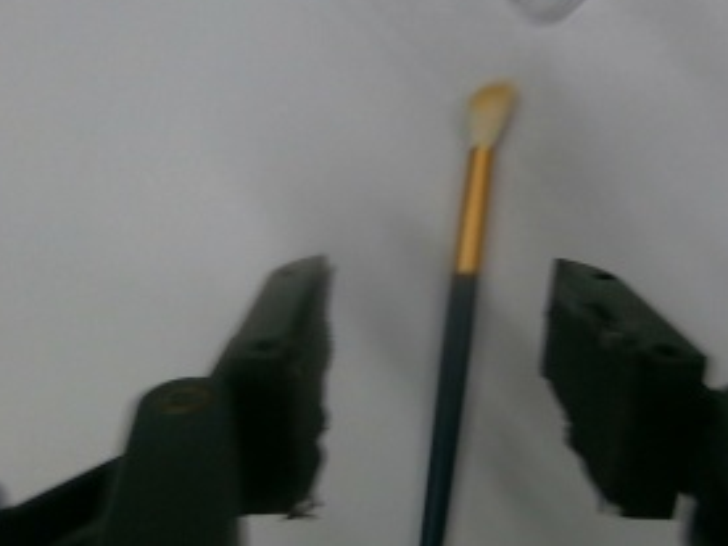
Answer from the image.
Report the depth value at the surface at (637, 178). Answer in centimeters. 16.3 centimeters
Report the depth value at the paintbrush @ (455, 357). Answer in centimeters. 15.8 centimeters
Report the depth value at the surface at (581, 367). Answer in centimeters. 8.6 centimeters
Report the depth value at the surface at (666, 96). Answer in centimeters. 16.5 centimeters
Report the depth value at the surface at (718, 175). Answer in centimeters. 16.2 centimeters
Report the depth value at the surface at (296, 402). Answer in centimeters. 7.6 centimeters
